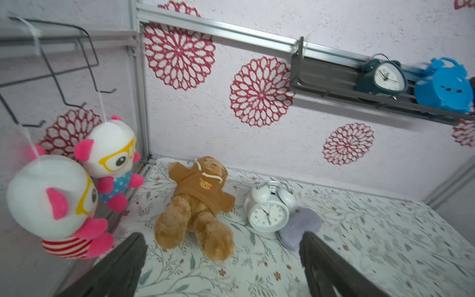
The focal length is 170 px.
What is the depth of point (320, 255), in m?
0.08
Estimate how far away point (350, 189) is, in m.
0.67
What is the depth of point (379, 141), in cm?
57.8
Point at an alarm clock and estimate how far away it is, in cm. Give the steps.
Position in the image: (269, 203)
Opposite edges: (247, 214), (294, 198)
Apparent size = sqrt((294 - 247)**2 + (214 - 198)**2) = 50 px
Actual size ~ 11.9 cm
Distance = focal length * actual size / apparent size = 170 * 11.9 / 50 = 40.5 cm
